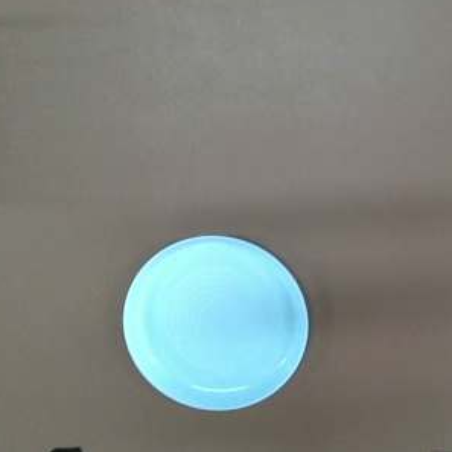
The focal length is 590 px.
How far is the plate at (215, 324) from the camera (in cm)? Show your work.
Real span: about 18.9 cm
Edges: (122, 323), (309, 323)
Apparent span = 309 - 122 = 187 px
Depth = focal length * real span / apparent span = 590 * 18.9 / 187 = 59.6 cm
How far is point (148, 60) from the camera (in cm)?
55.2
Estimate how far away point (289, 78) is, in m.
0.555
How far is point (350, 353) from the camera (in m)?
0.618
